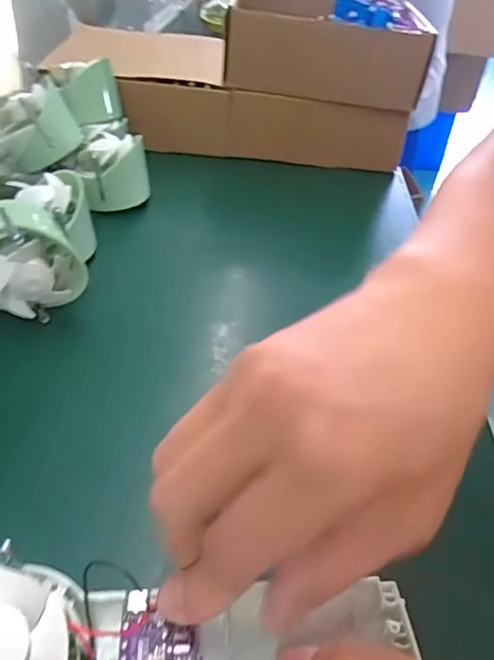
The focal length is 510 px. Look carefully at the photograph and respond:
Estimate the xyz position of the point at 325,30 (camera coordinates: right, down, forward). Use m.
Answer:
(0.075, -0.285, 0.494)

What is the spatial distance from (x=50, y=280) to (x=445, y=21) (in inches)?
71.35

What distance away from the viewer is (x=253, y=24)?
503 mm

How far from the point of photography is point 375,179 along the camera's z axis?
599 millimetres

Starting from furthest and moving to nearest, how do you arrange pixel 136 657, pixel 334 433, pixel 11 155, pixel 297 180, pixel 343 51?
1. pixel 297 180
2. pixel 343 51
3. pixel 11 155
4. pixel 136 657
5. pixel 334 433

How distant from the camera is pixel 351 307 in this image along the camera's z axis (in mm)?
179

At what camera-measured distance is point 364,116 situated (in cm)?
55.6

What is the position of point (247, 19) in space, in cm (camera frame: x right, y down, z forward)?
(0.1, -29.9, 50.2)

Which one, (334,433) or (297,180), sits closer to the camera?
(334,433)

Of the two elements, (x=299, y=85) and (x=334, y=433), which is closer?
(x=334, y=433)

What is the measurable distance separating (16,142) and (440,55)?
167.3 cm

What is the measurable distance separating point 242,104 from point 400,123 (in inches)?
6.81

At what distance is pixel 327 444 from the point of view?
133mm

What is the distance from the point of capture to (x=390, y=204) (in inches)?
24.41

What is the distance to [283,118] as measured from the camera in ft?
1.876

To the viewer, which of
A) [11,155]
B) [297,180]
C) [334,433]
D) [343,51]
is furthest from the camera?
[297,180]

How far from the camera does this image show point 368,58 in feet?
1.686

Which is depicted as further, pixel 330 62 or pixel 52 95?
pixel 330 62

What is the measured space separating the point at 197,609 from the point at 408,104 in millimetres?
532

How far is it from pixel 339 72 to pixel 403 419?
18.81 inches

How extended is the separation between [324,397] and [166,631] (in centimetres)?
10.4

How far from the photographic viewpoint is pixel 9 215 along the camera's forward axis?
30.8 centimetres

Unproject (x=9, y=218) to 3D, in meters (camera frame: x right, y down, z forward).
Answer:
(-0.140, -0.065, 0.306)
